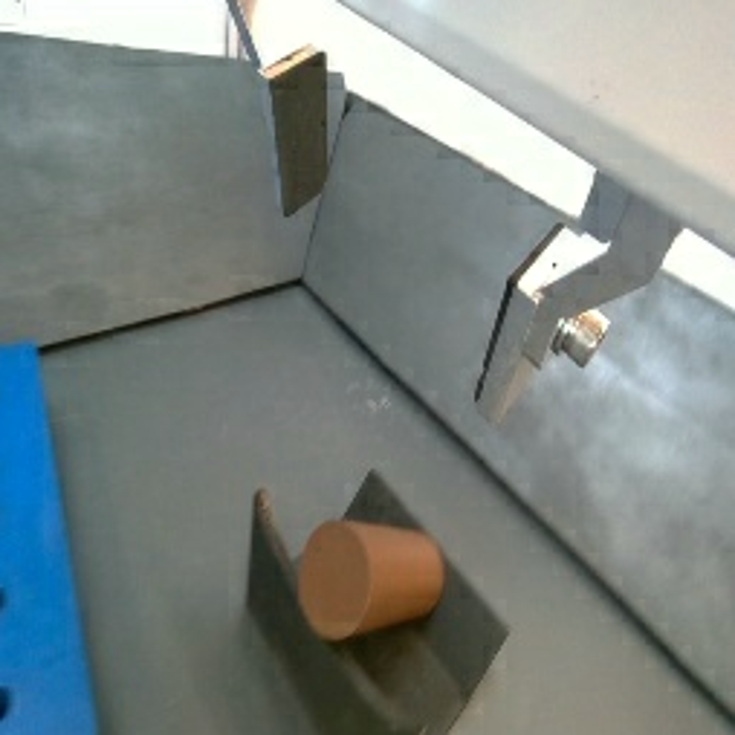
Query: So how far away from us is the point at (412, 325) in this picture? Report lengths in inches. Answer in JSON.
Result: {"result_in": 18.7}
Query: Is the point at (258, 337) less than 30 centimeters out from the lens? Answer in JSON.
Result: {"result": false}
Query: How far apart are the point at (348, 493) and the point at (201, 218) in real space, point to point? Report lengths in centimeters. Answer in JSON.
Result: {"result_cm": 27.8}
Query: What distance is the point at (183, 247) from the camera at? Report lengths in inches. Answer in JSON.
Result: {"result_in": 18.2}
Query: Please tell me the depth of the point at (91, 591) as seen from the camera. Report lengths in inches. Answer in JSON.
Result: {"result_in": 10.3}
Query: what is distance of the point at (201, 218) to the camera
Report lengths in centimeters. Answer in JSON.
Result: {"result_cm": 47.6}
